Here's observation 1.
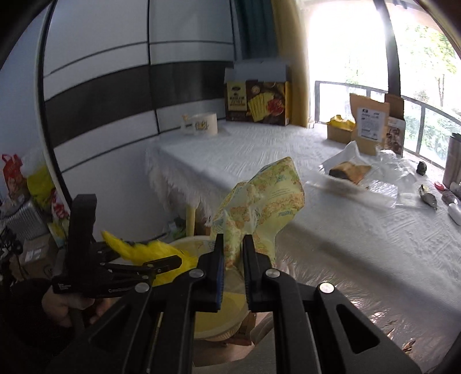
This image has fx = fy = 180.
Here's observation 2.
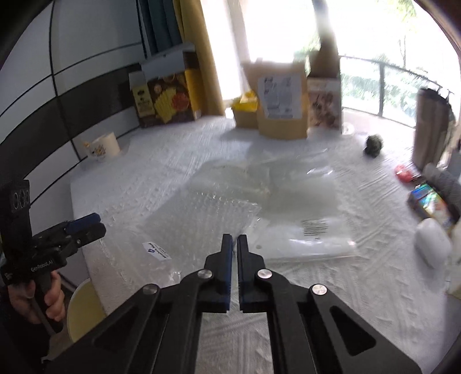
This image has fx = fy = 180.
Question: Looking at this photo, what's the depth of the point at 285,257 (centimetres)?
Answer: 15 cm

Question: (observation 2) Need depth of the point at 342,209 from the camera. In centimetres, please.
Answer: 18 cm

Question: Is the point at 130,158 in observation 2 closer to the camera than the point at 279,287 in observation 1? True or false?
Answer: false

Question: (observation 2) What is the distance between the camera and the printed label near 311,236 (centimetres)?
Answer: 17 cm

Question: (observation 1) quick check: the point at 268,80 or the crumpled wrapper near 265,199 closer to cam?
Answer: the crumpled wrapper near 265,199

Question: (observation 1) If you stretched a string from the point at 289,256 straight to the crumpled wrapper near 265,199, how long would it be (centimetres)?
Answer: 14 cm

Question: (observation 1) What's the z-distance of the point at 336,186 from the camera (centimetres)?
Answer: 26 cm

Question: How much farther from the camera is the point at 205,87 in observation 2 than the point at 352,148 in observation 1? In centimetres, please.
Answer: 35 cm

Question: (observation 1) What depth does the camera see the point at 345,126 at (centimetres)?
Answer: 51 cm

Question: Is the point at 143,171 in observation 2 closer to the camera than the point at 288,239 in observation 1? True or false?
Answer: false

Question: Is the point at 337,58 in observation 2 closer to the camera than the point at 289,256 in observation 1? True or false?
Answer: false

